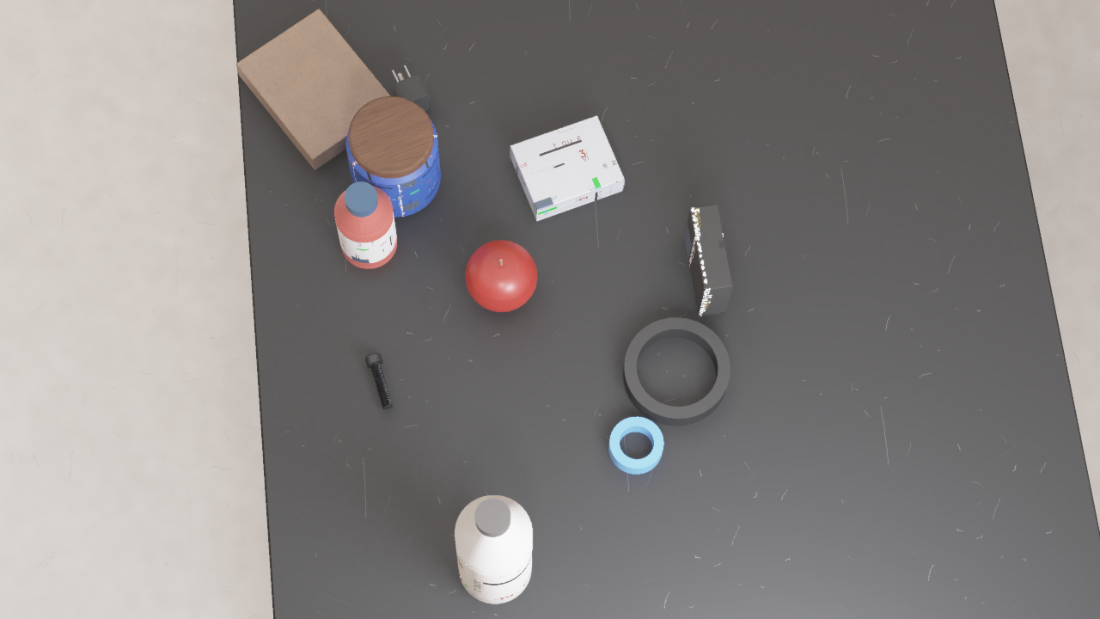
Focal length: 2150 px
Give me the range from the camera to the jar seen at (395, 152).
around 1.98 metres
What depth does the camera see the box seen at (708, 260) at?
around 1.98 metres
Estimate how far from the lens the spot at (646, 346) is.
around 2.02 metres
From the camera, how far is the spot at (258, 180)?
around 2.08 metres
